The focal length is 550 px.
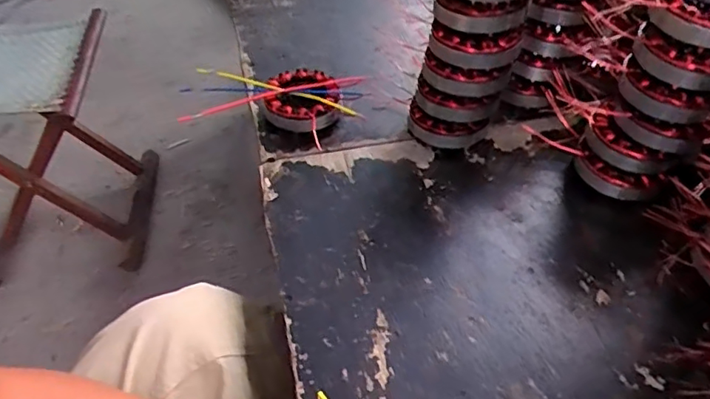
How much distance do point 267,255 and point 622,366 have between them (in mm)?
878

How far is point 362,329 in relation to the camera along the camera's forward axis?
1.448 feet

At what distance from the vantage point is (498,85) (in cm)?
54.0

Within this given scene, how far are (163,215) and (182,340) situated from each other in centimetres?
97.1

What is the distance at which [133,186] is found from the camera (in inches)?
55.83

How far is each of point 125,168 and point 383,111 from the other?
0.98 metres

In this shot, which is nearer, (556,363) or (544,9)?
(556,363)

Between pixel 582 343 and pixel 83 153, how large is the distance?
1.26m

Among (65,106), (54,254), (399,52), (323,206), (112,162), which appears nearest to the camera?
(323,206)

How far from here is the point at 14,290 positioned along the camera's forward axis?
3.870 ft

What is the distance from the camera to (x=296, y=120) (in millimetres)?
598

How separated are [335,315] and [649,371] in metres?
0.25

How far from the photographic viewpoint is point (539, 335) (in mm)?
447

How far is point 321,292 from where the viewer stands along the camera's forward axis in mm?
467

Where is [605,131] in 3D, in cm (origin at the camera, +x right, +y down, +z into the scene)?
(23.7, -6.4, 51.9)

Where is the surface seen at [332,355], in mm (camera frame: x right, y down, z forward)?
(-18, 121, 427)

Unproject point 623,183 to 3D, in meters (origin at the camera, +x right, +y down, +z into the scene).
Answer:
(0.258, -0.015, 0.526)

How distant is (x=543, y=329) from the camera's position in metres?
0.45

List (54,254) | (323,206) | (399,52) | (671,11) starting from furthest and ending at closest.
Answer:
1. (54,254)
2. (399,52)
3. (323,206)
4. (671,11)

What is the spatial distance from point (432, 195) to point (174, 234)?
91.1 centimetres

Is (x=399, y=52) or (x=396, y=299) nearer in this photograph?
(x=396, y=299)

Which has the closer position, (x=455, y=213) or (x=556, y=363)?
(x=556, y=363)

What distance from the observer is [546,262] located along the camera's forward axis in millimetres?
494
